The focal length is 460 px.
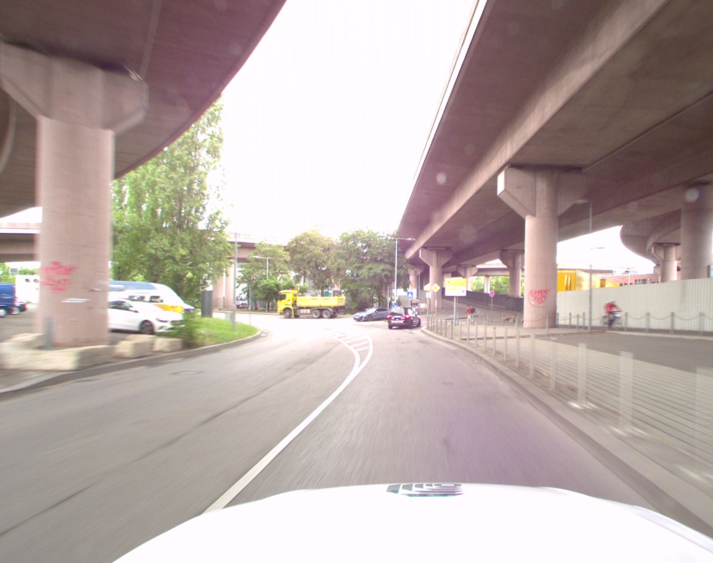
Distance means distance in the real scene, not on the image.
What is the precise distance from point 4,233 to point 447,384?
261 feet

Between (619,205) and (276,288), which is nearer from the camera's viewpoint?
(619,205)

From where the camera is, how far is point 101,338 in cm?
1672

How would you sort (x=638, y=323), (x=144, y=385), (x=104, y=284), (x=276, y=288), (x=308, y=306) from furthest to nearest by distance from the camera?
(x=276, y=288), (x=308, y=306), (x=638, y=323), (x=104, y=284), (x=144, y=385)

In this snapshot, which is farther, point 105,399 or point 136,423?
point 105,399

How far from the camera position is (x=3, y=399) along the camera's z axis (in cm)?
899

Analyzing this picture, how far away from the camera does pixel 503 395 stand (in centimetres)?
793

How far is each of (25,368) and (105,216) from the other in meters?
7.16

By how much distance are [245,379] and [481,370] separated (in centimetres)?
570

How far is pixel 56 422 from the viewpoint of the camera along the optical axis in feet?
22.8

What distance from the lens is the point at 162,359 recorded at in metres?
15.0

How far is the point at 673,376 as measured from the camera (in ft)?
27.9

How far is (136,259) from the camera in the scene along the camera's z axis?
5803 cm

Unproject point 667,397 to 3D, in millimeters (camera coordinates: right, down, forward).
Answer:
(5051, 1846, 6740)

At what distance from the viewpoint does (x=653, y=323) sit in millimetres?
22918

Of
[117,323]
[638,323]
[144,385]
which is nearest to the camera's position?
[144,385]

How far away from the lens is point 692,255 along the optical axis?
28.4 metres

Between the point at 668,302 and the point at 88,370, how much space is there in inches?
973

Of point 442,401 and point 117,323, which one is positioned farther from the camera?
point 117,323

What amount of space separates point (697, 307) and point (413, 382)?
60.0ft

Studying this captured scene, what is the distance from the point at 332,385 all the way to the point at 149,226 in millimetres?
45205

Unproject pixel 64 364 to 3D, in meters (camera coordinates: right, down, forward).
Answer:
(-6.54, 1.91, 11.38)

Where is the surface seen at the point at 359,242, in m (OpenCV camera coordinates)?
(0.79, -5.23, 63.65)
